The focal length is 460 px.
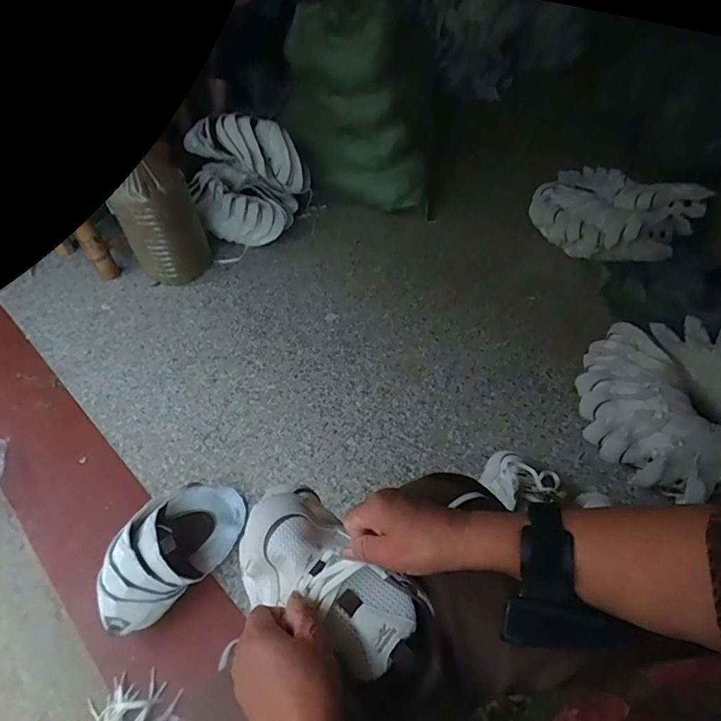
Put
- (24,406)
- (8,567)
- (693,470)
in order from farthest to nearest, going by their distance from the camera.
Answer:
(24,406) > (8,567) > (693,470)

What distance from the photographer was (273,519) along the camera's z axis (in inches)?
16.87

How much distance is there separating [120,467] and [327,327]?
600mm

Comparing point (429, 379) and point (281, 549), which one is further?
point (429, 379)

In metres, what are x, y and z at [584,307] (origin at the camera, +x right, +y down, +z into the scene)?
(0.566, -0.134, 1.167)

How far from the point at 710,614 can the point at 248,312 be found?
1.221 meters

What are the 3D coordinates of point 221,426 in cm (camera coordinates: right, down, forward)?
(-32.3, 15.3, 106.6)

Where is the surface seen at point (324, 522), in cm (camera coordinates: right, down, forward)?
(-3.7, 16.2, 46.3)

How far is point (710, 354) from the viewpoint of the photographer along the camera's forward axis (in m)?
0.935

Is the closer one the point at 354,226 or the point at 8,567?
the point at 8,567

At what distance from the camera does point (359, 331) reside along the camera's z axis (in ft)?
4.082

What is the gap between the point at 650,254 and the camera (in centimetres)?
125.2

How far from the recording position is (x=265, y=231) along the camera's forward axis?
1.512 meters

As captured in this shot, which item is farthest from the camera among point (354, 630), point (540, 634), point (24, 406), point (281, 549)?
point (24, 406)

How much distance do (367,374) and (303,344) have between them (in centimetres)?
20.4

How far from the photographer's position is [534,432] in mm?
995

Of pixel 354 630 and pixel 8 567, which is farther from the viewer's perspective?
pixel 8 567

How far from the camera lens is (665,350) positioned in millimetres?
964

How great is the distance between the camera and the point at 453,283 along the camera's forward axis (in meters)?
1.372

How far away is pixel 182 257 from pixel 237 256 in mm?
189

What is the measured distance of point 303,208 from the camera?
1680 mm

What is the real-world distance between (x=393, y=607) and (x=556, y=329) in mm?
940

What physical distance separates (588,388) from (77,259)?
64.55 inches
